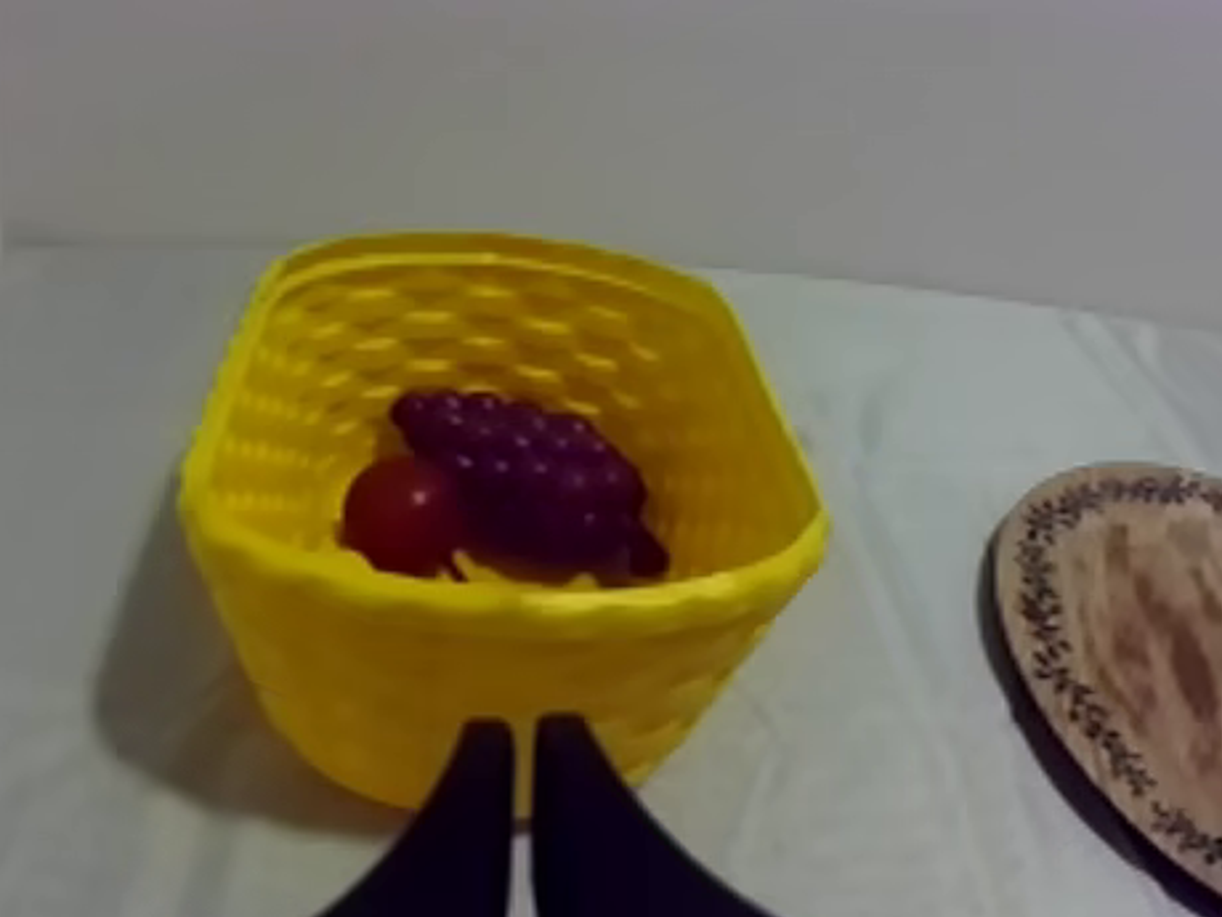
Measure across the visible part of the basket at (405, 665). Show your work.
Real span ≈ 18.5 cm
Edge pixels: (188, 544), (811, 473)
Apparent span = √((811 - 188)² + (544 - 473)²) = 627 px
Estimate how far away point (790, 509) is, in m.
0.30
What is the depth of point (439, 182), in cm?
64.9
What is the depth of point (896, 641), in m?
0.39
